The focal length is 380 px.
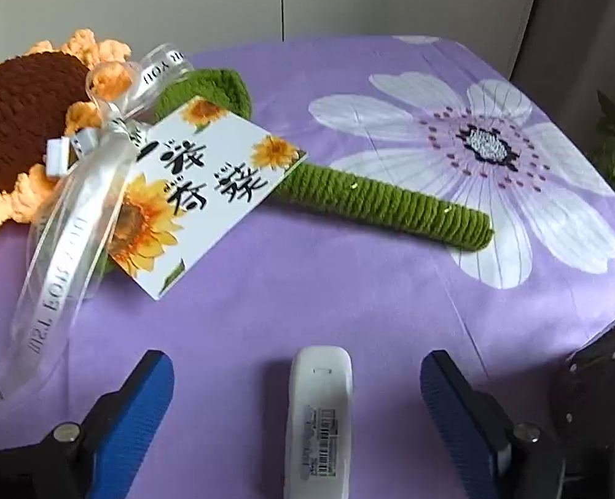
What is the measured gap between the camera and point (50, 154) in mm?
170

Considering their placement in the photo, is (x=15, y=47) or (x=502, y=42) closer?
(x=15, y=47)

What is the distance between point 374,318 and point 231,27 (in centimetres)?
52.1

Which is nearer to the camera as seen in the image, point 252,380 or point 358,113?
point 252,380

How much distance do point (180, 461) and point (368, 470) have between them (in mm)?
77

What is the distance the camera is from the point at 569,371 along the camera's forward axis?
140mm

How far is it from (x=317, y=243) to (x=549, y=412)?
0.15 meters

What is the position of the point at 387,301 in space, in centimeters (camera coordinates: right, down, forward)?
(3.9, 2.5, 17.9)

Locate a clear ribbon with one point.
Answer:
(68, 261)

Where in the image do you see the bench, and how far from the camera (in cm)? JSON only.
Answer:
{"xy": [363, 297], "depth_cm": 18.0}

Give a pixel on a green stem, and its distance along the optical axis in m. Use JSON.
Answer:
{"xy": [394, 205], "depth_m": 0.190}

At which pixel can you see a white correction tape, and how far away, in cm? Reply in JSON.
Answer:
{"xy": [320, 445], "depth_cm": 12.4}

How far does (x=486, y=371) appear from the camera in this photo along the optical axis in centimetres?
15.7

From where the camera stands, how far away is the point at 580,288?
184 mm

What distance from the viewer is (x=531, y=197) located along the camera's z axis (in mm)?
228

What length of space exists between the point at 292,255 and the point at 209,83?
6.11 inches

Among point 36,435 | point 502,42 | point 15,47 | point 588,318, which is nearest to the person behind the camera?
point 36,435

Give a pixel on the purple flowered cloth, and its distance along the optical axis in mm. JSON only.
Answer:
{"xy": [424, 248], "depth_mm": 199}

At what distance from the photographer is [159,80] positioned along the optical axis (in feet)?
0.72

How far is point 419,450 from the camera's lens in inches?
5.37

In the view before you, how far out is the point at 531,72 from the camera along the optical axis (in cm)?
69.8

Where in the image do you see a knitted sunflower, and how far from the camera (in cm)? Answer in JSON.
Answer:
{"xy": [13, 132], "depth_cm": 17.3}

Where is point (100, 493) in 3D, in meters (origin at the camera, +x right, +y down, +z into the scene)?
(-0.044, 0.051, 0.058)
